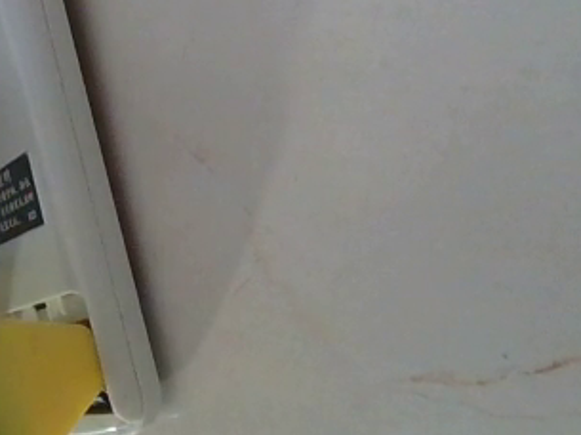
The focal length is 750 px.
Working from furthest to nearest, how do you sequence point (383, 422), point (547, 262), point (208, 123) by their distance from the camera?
point (208, 123)
point (383, 422)
point (547, 262)

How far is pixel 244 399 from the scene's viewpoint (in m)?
0.156

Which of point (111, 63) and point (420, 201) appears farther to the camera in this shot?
point (111, 63)

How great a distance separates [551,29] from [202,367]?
0.318 ft

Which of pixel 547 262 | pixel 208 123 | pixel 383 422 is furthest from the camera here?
pixel 208 123

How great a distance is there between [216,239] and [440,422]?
58 millimetres

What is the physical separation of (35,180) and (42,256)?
0.059ft

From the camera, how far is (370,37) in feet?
0.424

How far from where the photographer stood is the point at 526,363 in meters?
0.117

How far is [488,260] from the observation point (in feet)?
0.392

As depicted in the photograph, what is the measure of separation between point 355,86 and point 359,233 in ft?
0.083

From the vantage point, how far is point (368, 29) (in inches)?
5.09

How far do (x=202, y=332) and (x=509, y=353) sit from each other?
69 millimetres

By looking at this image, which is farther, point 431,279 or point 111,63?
point 111,63

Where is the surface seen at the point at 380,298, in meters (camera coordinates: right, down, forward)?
(0.015, 0.014, 0.132)

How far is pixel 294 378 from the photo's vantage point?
0.147 metres

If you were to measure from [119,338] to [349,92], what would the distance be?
74mm

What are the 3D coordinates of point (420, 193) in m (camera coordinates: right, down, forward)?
(0.021, -0.004, 0.126)

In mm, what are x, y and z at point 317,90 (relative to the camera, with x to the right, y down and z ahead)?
(4, -23, 137)

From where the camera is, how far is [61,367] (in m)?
0.150

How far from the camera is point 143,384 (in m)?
0.164

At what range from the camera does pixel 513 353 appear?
0.387ft

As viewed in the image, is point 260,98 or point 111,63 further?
point 111,63
